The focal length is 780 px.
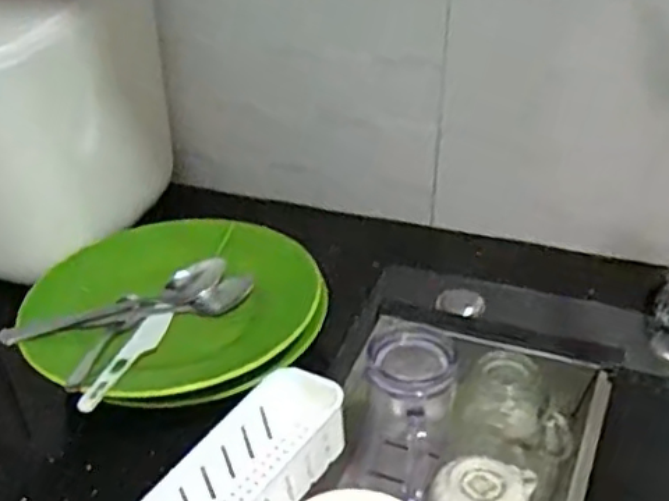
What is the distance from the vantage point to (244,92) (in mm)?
819

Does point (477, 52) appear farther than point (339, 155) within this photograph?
No

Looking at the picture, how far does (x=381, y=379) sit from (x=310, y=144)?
0.33 m

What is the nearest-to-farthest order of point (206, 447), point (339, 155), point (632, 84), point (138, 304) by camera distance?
1. point (206, 447)
2. point (138, 304)
3. point (632, 84)
4. point (339, 155)

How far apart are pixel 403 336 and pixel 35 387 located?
1.252 feet

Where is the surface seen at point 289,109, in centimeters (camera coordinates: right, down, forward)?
(-4.9, -13.7, 81.9)

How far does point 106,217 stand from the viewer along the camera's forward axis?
75.4 cm

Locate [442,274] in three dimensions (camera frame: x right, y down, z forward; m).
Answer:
(0.099, 0.027, 0.763)

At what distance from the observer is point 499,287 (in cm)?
75.8

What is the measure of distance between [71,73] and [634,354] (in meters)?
0.52

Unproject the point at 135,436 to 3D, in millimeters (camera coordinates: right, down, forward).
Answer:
(-160, 150, 603)

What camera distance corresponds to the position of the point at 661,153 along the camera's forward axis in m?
0.73

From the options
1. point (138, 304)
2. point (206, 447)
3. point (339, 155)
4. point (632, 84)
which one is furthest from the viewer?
point (339, 155)

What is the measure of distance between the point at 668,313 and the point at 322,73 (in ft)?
1.25

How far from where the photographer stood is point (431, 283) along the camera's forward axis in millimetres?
752

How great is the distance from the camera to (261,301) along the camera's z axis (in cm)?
63.8

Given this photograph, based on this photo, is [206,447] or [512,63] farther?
[512,63]

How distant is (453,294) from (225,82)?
31.3 centimetres

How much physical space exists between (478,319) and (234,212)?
0.29 metres

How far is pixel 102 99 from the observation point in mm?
704

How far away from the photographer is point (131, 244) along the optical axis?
720mm

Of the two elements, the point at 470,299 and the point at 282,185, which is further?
the point at 282,185

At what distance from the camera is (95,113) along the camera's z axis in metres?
0.70
